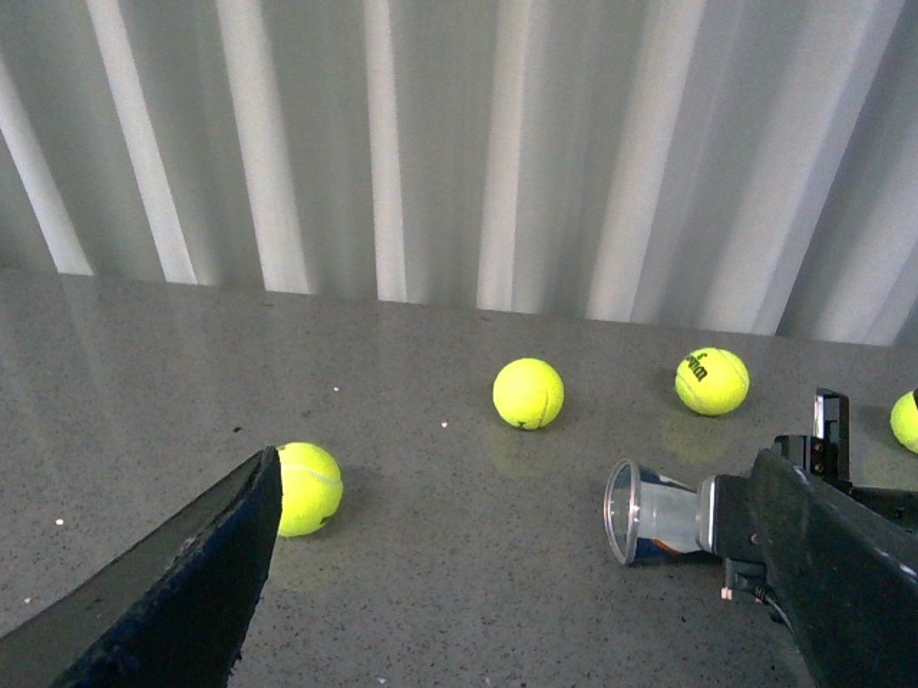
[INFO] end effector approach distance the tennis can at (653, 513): 8.0 inches
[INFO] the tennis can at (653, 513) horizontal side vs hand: right
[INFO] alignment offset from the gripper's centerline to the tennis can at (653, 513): 4.9 inches to the right / 8.6 inches down
